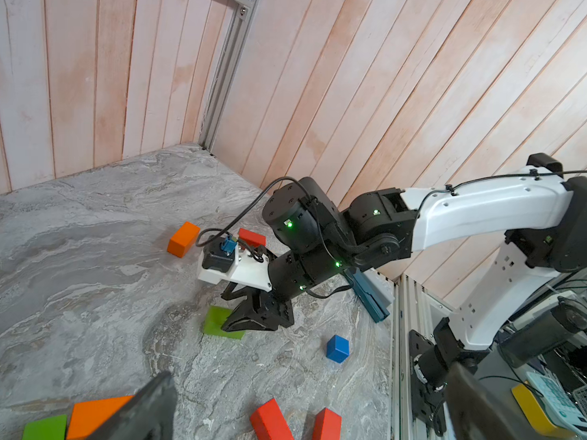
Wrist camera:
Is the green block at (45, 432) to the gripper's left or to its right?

left

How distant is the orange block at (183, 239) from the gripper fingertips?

448 millimetres

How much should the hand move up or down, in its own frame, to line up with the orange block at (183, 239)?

down by 154 millimetres

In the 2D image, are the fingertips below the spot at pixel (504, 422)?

no

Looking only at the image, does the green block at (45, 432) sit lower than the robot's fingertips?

yes

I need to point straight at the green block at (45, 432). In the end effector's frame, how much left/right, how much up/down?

left by 241 millimetres / down by 182 millimetres

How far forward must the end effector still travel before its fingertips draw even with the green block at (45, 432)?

78 millimetres

